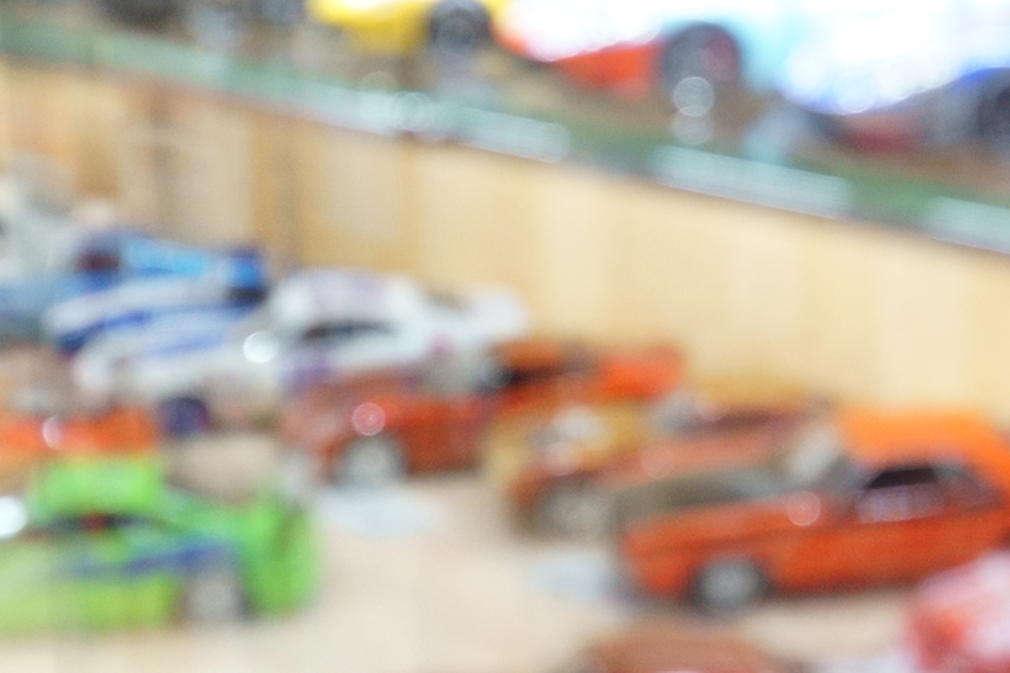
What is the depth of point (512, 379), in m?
1.339
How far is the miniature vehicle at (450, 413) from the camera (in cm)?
137.3
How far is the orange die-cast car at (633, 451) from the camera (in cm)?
129.8
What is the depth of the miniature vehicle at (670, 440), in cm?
129.8
